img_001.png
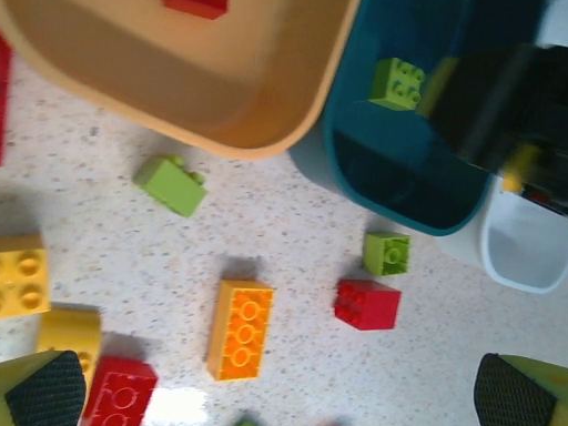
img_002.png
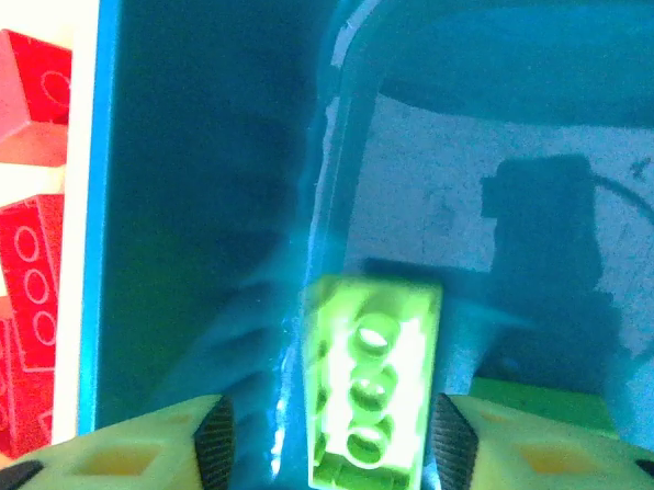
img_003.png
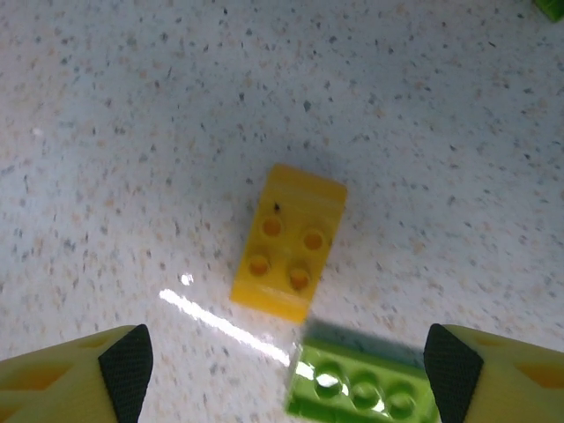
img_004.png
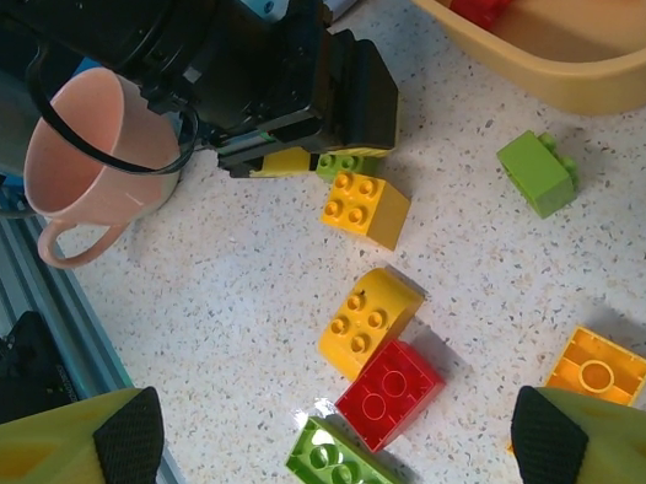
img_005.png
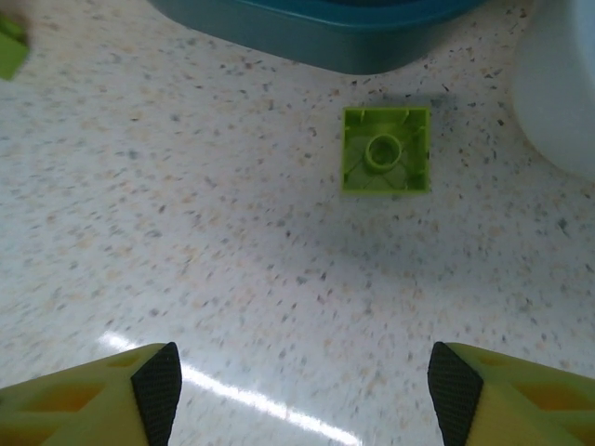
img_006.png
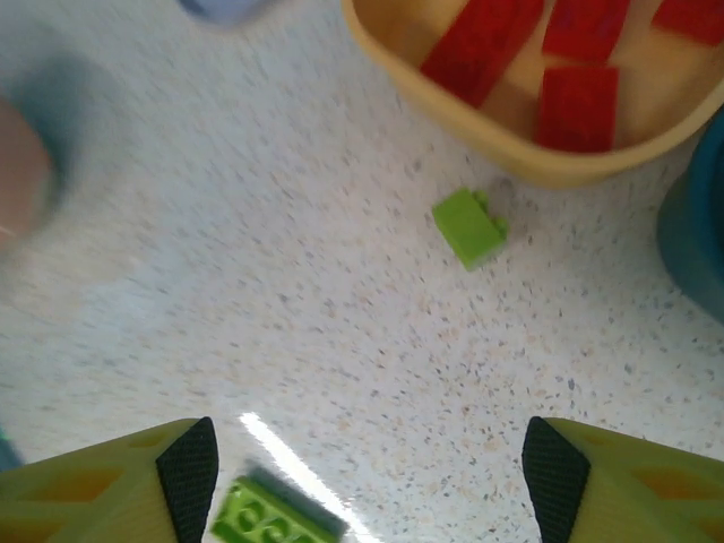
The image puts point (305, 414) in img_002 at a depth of 14cm.
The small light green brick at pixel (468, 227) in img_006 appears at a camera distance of 20cm.
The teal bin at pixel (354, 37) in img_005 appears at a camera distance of 10cm.
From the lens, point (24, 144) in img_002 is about 15cm away.
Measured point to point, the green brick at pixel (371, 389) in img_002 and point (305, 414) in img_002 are 4cm apart.
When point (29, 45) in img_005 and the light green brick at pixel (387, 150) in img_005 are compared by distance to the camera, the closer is the light green brick at pixel (387, 150) in img_005.
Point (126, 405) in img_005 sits 7cm from the camera.
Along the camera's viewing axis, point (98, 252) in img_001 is 25cm out.
